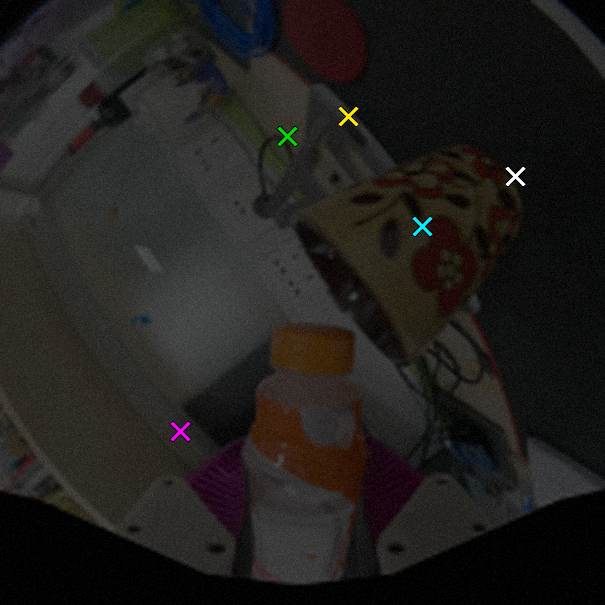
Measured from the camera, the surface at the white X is 4.2 inches away.
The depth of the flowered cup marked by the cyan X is 3.9 inches.
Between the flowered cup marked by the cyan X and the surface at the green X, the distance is 12.4 inches.
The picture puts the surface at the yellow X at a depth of 7.5 inches.
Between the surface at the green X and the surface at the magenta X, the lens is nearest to the surface at the green X.
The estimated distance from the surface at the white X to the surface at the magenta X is 22.2 inches.
